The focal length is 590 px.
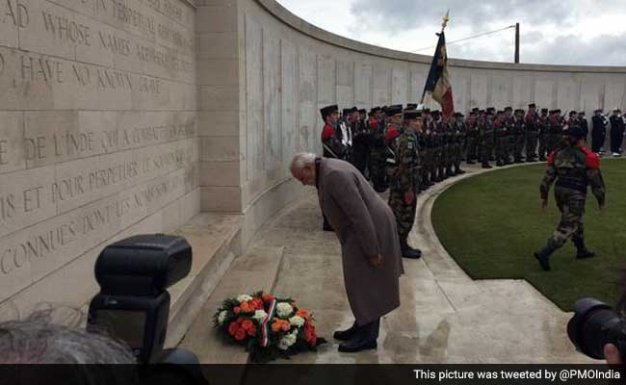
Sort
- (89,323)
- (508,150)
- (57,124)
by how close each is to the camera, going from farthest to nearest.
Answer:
(508,150) → (57,124) → (89,323)

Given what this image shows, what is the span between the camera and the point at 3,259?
10.2 ft

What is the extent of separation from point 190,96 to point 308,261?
8.15 feet

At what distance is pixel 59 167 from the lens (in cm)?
376

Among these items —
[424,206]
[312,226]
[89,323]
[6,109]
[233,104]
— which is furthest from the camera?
[424,206]

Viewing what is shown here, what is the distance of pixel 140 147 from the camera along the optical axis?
5.41 m

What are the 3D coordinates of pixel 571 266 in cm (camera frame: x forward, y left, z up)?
(708, -310, -88)

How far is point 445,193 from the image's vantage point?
1350 centimetres

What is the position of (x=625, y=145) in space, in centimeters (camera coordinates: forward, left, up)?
(2542, -1344, 201)

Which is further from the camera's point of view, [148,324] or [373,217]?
[373,217]

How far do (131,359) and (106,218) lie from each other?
148 inches

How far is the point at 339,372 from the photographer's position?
426cm

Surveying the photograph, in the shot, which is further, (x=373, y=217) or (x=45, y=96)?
(x=373, y=217)

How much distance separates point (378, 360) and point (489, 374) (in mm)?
803

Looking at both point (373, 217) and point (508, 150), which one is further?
point (508, 150)

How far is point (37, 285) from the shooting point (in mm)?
3449

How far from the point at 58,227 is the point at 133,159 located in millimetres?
1566

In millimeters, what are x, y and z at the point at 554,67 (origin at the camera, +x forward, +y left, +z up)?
(25625, -10457, 5406)

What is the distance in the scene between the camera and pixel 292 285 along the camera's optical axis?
6.38 meters

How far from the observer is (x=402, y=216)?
25.1 feet

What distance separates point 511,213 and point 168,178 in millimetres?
6885

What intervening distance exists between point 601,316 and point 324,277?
5.11 m

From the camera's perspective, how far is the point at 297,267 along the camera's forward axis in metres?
7.11
